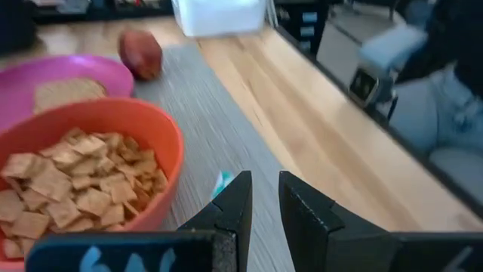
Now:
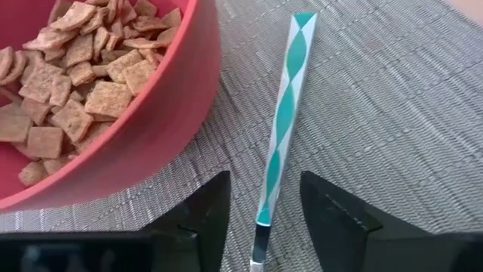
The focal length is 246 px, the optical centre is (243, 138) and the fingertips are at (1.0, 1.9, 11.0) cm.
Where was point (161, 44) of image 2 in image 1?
[139, 174]
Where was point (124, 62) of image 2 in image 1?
[114, 180]
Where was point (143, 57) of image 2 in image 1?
[126, 179]
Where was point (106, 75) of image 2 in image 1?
[97, 186]
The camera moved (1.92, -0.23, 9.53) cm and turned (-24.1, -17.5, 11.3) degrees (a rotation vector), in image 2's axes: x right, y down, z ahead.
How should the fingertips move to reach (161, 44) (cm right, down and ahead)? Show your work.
Same point in image 1: (139, 174)
Lens distortion: small
Without the rotation = (139, 174) rotated by (24.1, 17.5, -11.3) degrees = (218, 81)
Parallax in x = 218 − 161 = 57 px
Pixels from centre = 218 − 243 = -25 px
Depth = (focal length × move right − pixels from centre × move ahead) ÷ parallax = (246 × 1.92 − (-25) × 9.53) ÷ 57 = (472.32 − (-238.25)) ÷ 57 = 710.57 ÷ 57 = 12.5 cm
Right of the camera = (x − centre x) × depth ÷ focal length = (161 − 243) × 12.5 ÷ 246 = -4.2 cm
Down from the camera = (y − centre y) × depth ÷ focal length = (44 − 138) × 12.5 ÷ 246 = -4.8 cm
From the fingertips = (right, down, depth) − fingertips = (-4.2, -4.8, 12.5) − (1.0, 1.9, 11.0) = (-5.2, -6.7, 1.5) cm
If I closed now, would that point be between the fingertips? no
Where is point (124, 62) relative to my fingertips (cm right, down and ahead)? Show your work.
Same point in image 1: (114, 180)
Lens distortion: small
Without the rotation = (114, 180) rotated by (24.1, 17.5, -11.3) degrees = (199, 91)
Parallax in x = 199 − 124 = 75 px
Pixels from centre = 199 − 243 = -44 px
Depth = (focal length × move right − pixels from centre × move ahead) ÷ parallax = (246 × 1.92 − (-44) × 9.53) ÷ 75 = (472.32 − (-419.32)) ÷ 75 = 891.64 ÷ 75 = 11.9 cm
Right of the camera = (x − centre x) × depth ÷ focal length = (124 − 243) × 11.9 ÷ 246 = -5.8 cm
Down from the camera = (y − centre y) × depth ÷ focal length = (62 − 138) × 11.9 ÷ 246 = -3.7 cm
From the fingertips = (right, down, depth) − fingertips = (-5.8, -3.7, 11.9) − (1.0, 1.9, 11.0) = (-6.8, -5.6, 0.9) cm
If I closed now, would that point be between the fingertips? no
